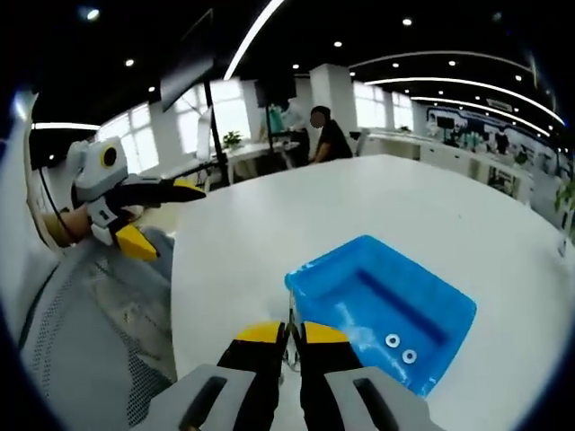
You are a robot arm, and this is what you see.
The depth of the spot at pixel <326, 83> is 2.98 m.
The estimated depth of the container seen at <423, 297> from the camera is 0.16 m.
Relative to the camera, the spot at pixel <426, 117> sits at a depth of 5.04 m.
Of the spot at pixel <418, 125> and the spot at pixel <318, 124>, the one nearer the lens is the spot at pixel <318, 124>.
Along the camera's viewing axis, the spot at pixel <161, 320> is 0.21 m out.
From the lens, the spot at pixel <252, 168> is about 2.77 m away.
